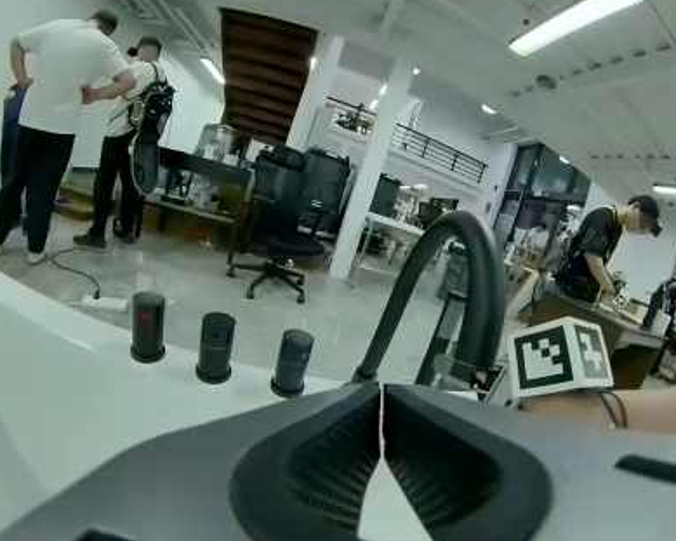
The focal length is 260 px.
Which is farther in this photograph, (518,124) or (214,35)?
(214,35)

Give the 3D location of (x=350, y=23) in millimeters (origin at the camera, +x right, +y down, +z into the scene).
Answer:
(38, -2619, 2147)

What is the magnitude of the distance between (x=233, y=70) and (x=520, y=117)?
4.14m

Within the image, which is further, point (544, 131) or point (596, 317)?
point (544, 131)

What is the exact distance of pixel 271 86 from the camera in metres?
3.47

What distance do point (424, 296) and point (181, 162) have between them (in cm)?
306.1

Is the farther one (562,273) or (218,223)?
(218,223)

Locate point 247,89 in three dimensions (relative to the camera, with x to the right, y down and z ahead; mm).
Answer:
(-1496, -2790, 3570)

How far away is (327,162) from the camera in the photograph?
2.98 meters

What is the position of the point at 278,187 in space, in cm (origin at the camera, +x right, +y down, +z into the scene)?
(-51.5, -70.7, 218.7)

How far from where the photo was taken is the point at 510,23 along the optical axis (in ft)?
4.86

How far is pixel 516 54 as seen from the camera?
182.9cm

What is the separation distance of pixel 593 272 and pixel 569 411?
1.53 m

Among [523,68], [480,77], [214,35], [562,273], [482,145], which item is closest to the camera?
[562,273]

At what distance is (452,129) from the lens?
5.59 metres

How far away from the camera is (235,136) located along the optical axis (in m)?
3.52

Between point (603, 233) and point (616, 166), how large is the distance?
11.047 ft

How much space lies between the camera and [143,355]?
317mm

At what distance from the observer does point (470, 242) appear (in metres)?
0.17

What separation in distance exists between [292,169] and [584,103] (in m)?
3.42

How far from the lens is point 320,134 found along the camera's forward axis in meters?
4.17

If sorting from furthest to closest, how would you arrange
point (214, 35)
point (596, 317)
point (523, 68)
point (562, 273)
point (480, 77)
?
point (214, 35) → point (480, 77) → point (523, 68) → point (562, 273) → point (596, 317)

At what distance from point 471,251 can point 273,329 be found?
61.51 inches
